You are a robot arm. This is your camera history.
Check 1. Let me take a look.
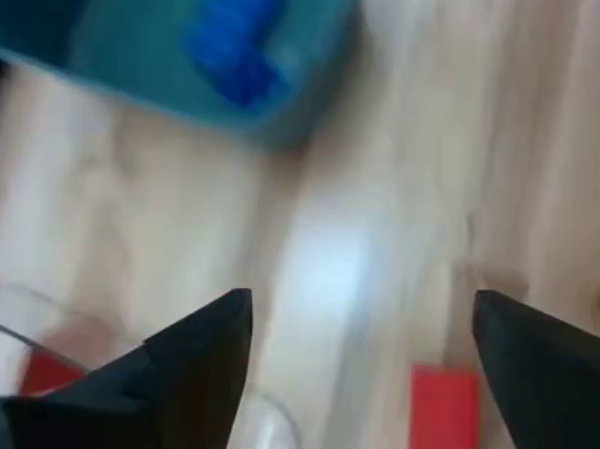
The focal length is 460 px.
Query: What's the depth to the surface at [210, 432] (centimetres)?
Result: 8.0
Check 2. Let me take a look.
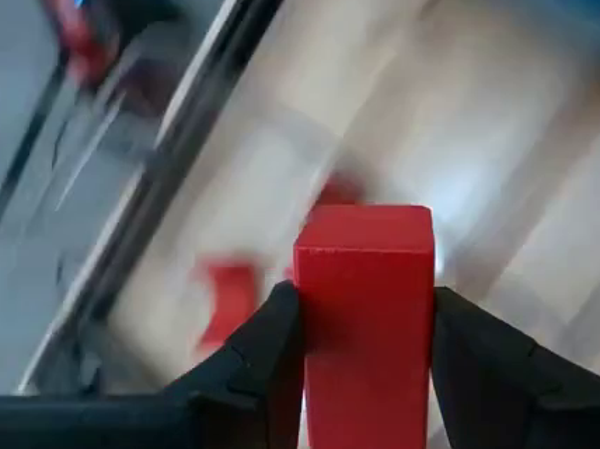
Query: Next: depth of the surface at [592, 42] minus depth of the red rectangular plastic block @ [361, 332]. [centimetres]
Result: 15.0
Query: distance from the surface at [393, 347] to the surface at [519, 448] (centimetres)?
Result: 3.5
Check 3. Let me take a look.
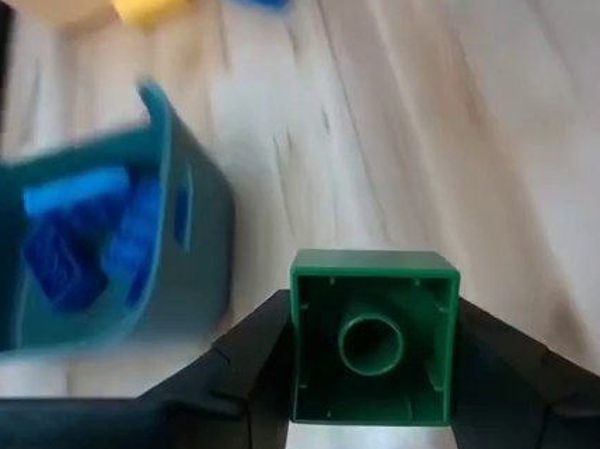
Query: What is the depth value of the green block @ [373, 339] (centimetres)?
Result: 8.9
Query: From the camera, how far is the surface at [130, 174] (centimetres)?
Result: 30.6
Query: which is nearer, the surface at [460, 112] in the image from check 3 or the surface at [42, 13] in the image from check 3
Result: surface at [460, 112] in the image from check 3
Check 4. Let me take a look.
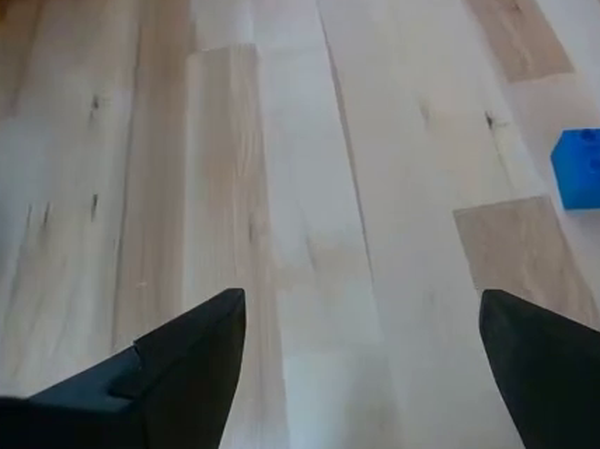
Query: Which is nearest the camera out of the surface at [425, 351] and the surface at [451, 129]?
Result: surface at [425, 351]
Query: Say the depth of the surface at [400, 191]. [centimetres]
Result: 22.4
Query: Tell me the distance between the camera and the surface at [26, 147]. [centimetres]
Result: 27.7
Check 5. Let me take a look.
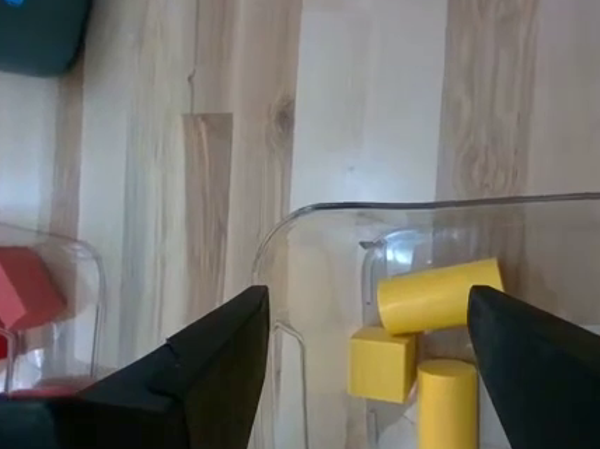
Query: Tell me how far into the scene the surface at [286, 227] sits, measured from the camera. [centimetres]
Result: 28.4
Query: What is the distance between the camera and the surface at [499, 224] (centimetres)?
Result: 23.6
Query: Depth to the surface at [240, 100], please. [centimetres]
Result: 29.6
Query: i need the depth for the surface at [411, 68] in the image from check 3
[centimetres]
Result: 27.8
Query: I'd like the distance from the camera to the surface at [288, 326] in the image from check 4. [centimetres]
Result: 19.9
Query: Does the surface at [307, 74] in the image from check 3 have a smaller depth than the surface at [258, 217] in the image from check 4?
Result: No
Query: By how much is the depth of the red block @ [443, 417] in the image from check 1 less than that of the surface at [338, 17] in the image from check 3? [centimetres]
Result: 11.7
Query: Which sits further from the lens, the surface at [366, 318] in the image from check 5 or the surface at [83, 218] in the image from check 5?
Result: surface at [83, 218] in the image from check 5
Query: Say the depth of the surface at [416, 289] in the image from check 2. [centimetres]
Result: 8.8
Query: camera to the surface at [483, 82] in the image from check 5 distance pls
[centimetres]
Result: 23.8
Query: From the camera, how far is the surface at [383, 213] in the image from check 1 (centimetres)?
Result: 24.9
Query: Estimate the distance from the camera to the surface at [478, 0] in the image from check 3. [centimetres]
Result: 27.4
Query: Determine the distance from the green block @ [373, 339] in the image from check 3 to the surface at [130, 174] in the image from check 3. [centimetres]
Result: 25.6
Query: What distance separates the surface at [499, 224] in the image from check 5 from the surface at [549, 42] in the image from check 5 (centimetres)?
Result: 9.6
